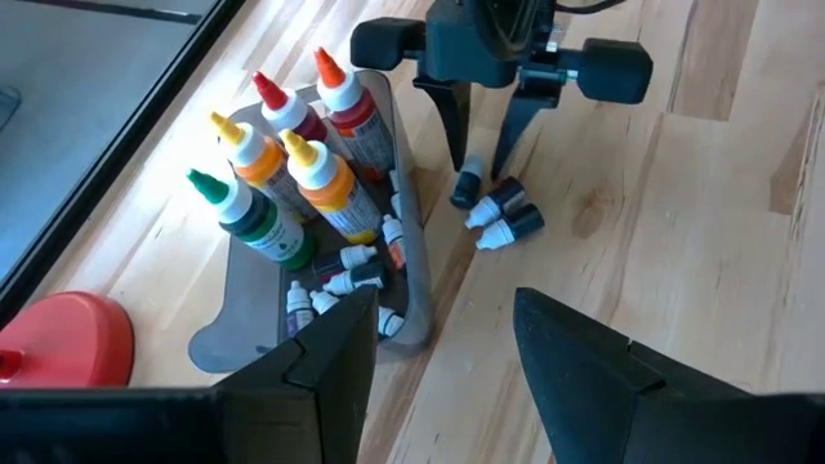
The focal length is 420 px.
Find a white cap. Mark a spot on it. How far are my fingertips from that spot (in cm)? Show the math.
Where the fingertips would meet: pixel (454, 308), depth ≈ 11.0 cm
White cap: pixel (285, 117), depth ≈ 27.5 cm
Forward = object depth - fingertip depth = 27.5 - 11.0 = 16.5 cm
Right of the fingertips ≈ -9.6 cm
Down from the fingertips ≈ -9.7 cm
Total distance = √(forward² + right² + down²) = √(16.5² + (-9.6)² + (-9.7)²) = 21.4 cm
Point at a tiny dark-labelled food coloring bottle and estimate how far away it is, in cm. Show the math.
Pixel: (505, 199)
Edges: (470, 229), (521, 184)
Span in the image = √((521 - 470)² + (229 - 184)²) = 68 px
True span ≈ 4.8 cm
Depth = focal length × true span / span in the image = 420 × 4.8 / 68 = 29.6 cm
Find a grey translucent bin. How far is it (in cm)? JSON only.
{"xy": [215, 348], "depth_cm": 24.6}
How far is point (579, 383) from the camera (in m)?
0.073
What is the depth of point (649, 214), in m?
0.279
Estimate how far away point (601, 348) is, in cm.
7.2
